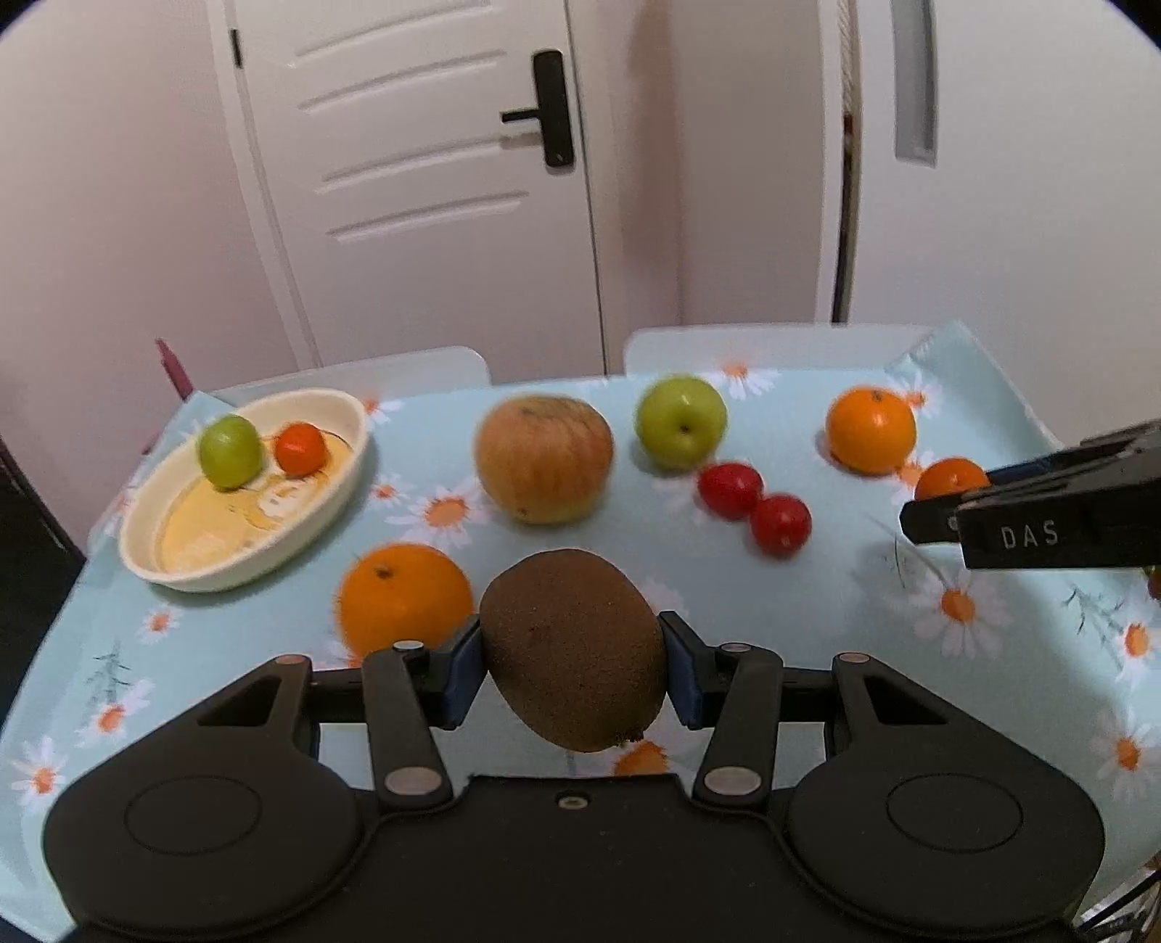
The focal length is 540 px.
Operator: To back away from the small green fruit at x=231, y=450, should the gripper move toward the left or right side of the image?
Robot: right
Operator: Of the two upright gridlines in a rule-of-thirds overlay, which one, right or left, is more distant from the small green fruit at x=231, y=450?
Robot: right
